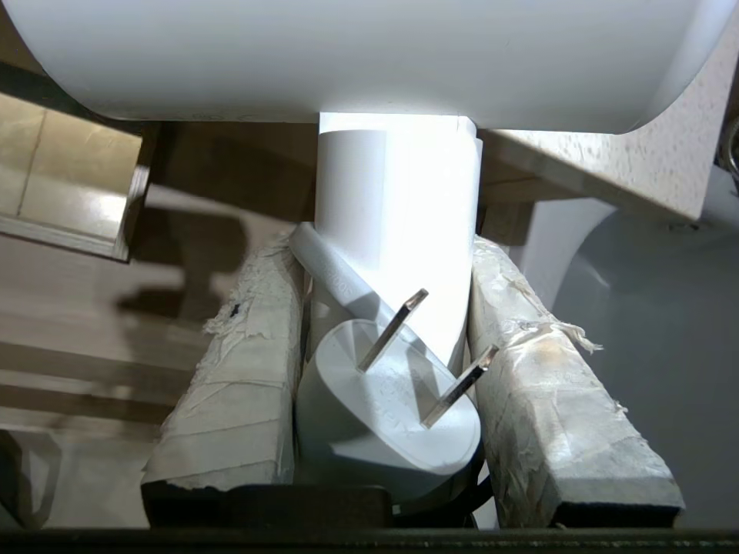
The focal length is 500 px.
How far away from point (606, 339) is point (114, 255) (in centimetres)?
108.0

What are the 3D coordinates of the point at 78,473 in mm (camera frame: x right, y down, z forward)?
(-582, 394, 951)

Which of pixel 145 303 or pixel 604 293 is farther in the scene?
pixel 604 293

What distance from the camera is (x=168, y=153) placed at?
740 mm

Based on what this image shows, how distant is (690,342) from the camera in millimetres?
1075

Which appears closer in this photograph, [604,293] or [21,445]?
[21,445]

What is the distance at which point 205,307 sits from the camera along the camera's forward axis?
2.586 ft

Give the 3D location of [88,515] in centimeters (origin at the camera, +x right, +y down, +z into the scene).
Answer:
(-57.2, 48.6, 96.7)

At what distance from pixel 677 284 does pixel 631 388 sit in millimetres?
264

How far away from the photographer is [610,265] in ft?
3.796

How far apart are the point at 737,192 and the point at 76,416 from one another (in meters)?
1.007

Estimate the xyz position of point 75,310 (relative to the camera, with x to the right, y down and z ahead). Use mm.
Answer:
(-432, 50, 701)

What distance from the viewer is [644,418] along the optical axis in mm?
1124

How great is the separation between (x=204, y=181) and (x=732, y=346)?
1044 millimetres

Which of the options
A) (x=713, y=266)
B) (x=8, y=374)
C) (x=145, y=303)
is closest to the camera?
(x=8, y=374)

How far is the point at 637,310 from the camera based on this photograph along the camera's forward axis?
117.5 cm

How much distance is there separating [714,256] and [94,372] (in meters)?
1.072

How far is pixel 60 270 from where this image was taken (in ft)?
2.255

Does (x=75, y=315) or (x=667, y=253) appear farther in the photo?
(x=667, y=253)

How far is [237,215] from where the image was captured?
799 millimetres

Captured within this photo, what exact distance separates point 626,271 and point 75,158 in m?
1.169

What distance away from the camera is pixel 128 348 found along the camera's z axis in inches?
29.18

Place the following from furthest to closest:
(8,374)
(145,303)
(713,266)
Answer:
1. (713,266)
2. (145,303)
3. (8,374)
